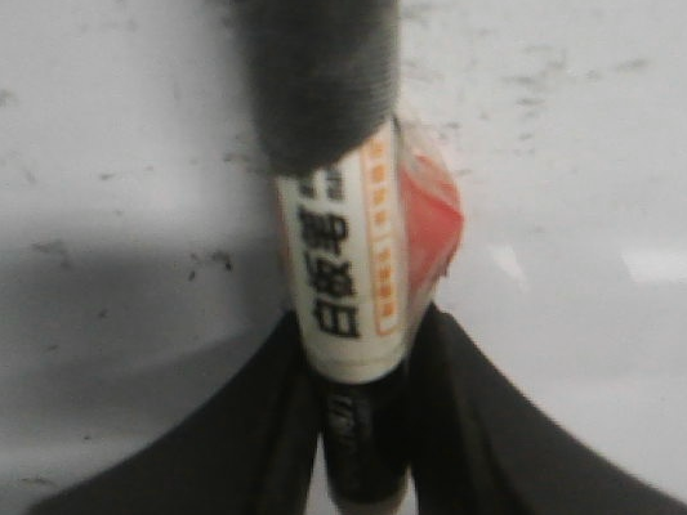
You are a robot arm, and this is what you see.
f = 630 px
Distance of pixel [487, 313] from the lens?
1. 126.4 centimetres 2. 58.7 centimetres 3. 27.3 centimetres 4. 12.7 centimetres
4
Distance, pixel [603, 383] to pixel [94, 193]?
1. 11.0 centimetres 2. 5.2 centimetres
1
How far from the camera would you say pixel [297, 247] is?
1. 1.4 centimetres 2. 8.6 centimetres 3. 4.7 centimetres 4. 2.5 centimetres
2
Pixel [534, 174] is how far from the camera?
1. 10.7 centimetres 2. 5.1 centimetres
1
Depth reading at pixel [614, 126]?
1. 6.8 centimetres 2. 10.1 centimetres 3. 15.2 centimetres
2
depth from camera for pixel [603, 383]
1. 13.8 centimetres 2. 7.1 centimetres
1
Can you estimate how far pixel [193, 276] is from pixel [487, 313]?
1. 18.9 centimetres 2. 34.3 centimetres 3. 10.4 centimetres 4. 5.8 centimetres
4
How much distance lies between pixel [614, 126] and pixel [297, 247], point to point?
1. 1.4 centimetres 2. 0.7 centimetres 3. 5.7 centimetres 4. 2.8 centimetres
3
